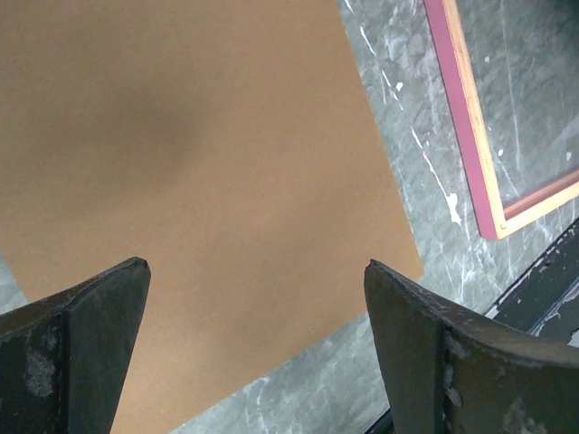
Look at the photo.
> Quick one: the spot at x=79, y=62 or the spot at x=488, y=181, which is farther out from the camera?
The spot at x=488, y=181, it's more distant.
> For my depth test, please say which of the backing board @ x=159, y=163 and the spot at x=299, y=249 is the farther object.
The spot at x=299, y=249 is more distant.
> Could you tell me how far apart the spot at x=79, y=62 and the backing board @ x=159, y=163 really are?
The distance is about 0.084 m.
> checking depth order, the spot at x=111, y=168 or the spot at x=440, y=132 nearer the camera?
The spot at x=111, y=168 is the nearer one.
